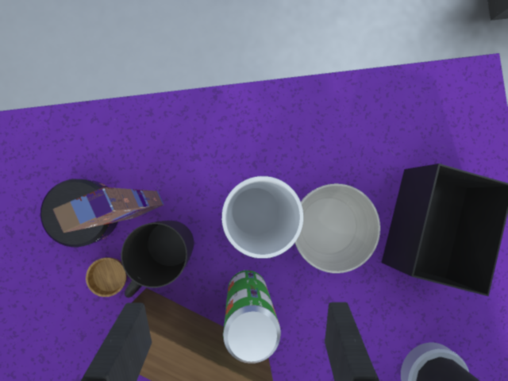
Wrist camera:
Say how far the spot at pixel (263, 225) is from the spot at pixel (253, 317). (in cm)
15
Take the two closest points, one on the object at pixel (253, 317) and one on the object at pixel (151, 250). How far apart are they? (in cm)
6
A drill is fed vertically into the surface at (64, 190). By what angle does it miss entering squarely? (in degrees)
0
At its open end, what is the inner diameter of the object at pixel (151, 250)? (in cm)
7
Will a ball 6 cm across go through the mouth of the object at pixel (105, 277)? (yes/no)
No.
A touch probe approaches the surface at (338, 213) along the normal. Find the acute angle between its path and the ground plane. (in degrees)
90
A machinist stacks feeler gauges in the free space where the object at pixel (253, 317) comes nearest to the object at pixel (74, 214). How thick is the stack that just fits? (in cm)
14
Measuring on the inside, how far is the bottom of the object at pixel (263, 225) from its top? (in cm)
11
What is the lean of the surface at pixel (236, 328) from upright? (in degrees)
90
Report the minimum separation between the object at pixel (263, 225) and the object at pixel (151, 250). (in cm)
5
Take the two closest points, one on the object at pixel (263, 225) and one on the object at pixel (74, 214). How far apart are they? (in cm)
9
